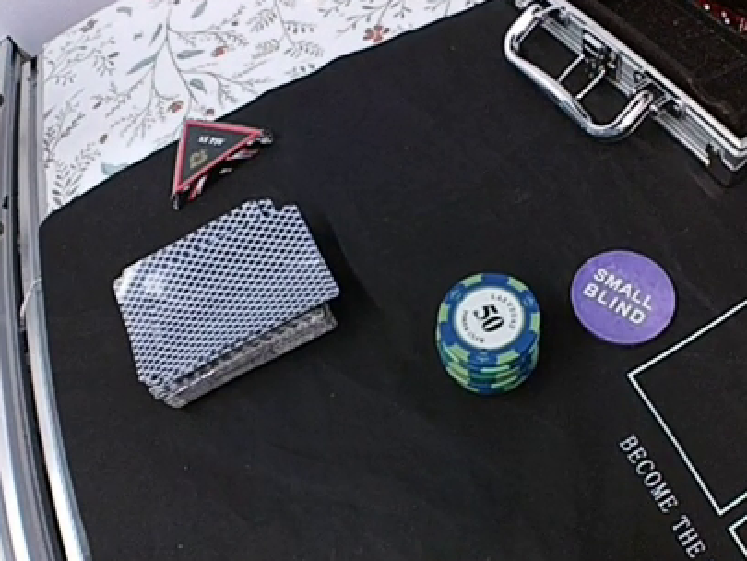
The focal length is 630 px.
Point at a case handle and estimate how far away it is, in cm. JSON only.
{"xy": [537, 13], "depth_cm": 33.5}
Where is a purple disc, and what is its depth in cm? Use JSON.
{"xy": [622, 296], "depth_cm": 27.1}
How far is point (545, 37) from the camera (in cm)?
35.5
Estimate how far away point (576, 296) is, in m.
0.27
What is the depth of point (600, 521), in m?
0.23
